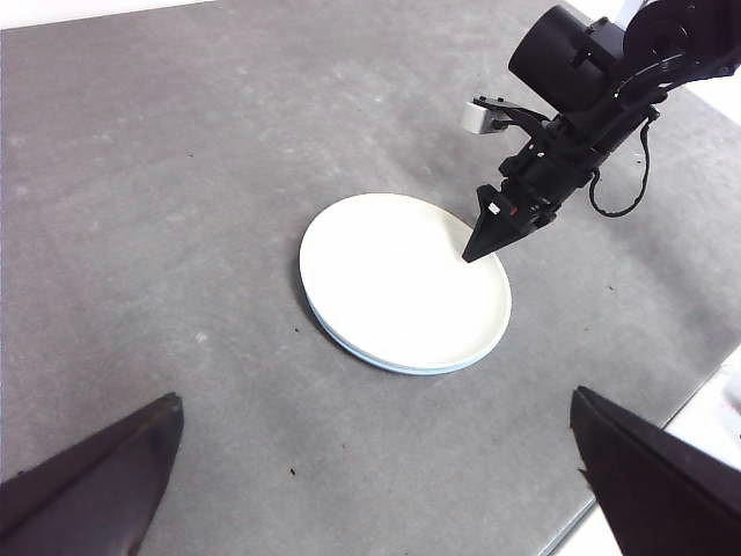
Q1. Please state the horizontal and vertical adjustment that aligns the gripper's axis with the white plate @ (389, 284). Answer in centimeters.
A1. Right 0.9 centimeters, down 11.1 centimeters.

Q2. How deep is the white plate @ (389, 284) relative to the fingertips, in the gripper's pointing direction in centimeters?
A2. 36.5 centimeters.

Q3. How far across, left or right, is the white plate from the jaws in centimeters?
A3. Right 0.9 centimeters.

